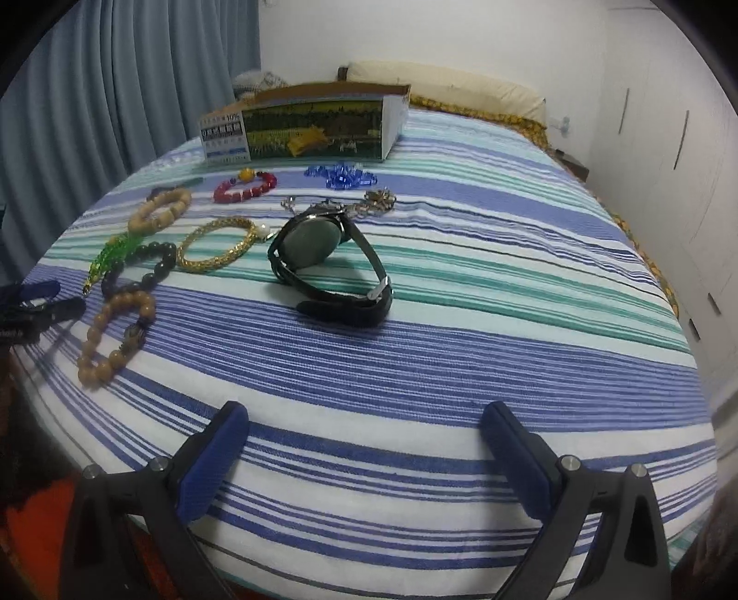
<question>Destination is the dark watch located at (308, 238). Moving the cardboard box located at (336, 119) there: closer to the camera or farther from the camera?</question>
<answer>Closer.</answer>
<question>Horizontally in the image, is the cardboard box located at (336, 119) on the left or the right of the pillow located at (447, 86)?</question>
<answer>Left.</answer>
<question>Is the dark watch too wide for the fingers, given they open to 3 cm?</question>
<answer>Yes.</answer>
